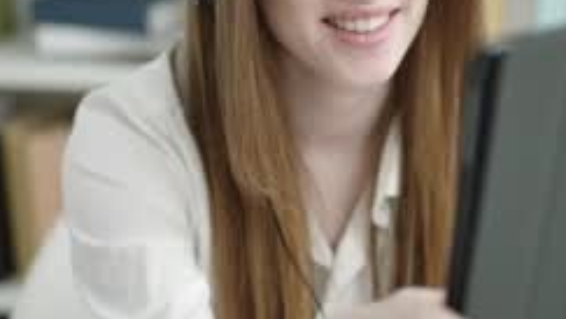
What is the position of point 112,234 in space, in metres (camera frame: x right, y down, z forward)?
(-0.13, 0.06, 1.05)

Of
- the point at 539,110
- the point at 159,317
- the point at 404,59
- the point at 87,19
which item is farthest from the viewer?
the point at 87,19

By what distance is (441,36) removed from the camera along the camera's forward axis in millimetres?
1146

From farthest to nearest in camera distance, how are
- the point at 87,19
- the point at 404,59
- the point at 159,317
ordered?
the point at 87,19, the point at 404,59, the point at 159,317

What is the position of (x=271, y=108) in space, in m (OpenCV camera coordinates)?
(-0.01, -0.04, 1.10)

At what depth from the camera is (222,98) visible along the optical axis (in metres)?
1.10

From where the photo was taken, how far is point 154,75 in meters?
1.18

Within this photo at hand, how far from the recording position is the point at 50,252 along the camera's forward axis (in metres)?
1.32

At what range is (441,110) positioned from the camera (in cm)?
117

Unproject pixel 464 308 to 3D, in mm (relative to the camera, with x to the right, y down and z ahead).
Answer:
(92, 76, 692)

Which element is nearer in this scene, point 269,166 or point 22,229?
point 269,166

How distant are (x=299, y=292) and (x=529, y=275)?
1.52 feet

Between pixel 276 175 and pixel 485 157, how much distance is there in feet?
1.55

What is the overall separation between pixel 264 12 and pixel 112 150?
162 millimetres

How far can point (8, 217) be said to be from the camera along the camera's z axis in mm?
2347

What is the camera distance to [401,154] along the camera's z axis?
1.18 metres

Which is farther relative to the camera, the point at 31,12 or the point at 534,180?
the point at 31,12

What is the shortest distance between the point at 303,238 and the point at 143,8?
1.04m

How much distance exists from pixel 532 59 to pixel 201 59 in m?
0.56

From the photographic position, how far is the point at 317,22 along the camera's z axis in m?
1.06

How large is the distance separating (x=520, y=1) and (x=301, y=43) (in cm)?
90

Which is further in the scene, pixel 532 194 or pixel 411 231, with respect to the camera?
pixel 411 231

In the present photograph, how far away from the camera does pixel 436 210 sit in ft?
3.85
